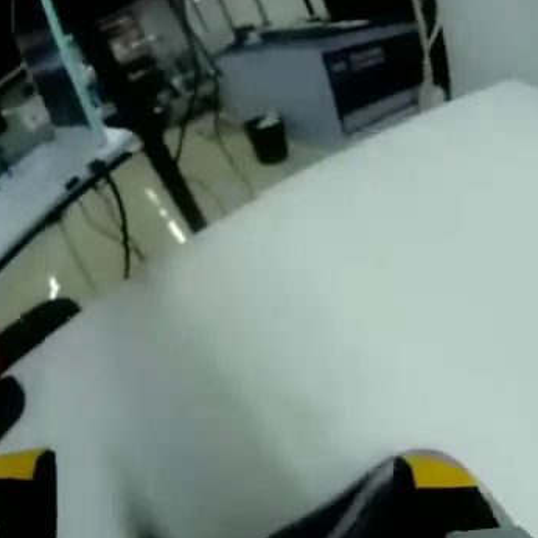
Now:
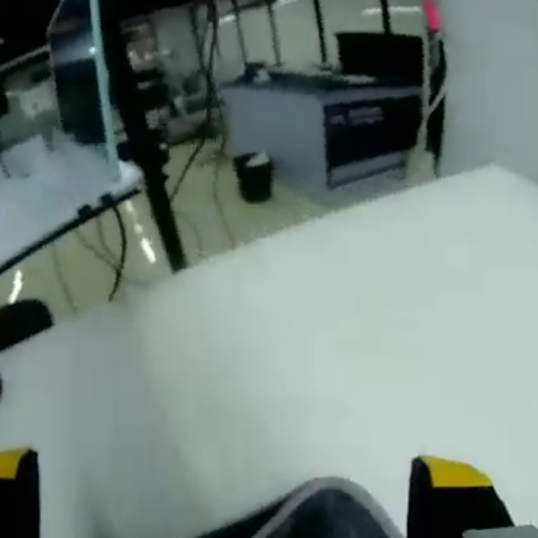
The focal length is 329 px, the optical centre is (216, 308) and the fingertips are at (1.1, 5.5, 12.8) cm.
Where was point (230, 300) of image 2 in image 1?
[255, 254]
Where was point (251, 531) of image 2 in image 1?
[325, 531]
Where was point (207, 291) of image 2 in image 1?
[227, 250]
